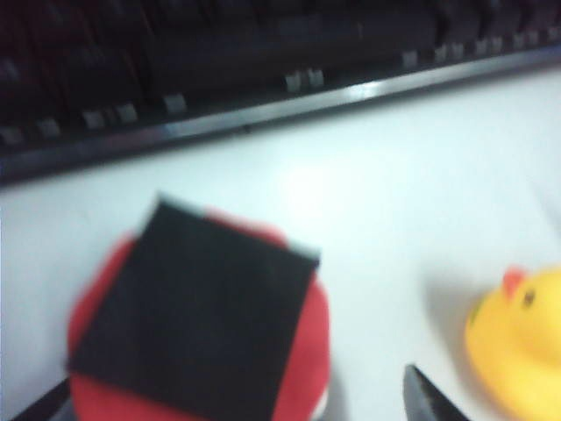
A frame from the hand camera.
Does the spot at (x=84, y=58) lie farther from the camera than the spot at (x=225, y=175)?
No.
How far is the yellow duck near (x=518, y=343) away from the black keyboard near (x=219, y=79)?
Straight line: 12 cm.
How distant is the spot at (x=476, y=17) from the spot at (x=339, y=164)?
It's about 8 cm.
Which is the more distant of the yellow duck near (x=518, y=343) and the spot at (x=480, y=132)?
The spot at (x=480, y=132) lies farther out.
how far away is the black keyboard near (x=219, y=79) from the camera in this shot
I'd say 13 cm.
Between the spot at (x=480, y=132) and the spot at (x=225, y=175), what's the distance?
I'd say 12 cm.
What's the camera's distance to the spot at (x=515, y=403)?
That's 12 cm.
